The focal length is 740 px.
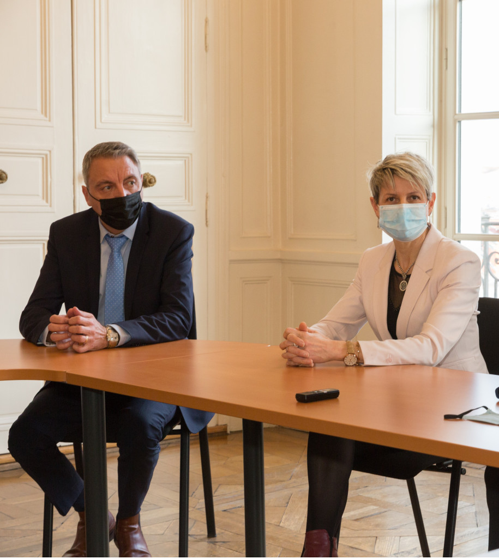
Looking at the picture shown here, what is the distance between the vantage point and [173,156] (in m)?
3.98

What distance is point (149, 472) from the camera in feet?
7.13

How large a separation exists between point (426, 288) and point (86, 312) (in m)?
1.04

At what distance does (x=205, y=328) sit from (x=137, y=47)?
60.5 inches

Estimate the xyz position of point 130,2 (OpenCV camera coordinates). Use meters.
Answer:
(-0.61, -1.42, 3.81)

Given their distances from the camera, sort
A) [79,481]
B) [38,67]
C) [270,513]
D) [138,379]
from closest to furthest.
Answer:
[138,379], [79,481], [270,513], [38,67]

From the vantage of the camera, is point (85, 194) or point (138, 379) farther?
point (85, 194)

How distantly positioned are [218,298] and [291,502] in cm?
140

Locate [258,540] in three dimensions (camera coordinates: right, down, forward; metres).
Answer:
(0.02, 0.59, 1.66)

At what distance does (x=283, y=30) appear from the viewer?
418 centimetres

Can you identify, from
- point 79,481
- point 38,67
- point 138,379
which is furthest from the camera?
point 38,67

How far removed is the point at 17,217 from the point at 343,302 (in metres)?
1.87

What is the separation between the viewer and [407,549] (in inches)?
101

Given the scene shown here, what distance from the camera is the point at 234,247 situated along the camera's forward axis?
4188 millimetres

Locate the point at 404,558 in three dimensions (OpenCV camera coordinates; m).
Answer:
(0.52, 0.93, 2.48)

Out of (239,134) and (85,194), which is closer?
(85,194)

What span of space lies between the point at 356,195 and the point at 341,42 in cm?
81

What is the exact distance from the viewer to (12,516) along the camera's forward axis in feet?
9.69

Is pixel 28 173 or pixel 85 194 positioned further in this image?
pixel 28 173

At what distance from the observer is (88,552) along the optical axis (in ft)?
6.20

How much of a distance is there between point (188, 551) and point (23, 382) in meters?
1.44

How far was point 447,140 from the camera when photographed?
387cm

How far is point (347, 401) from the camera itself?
1.47 m
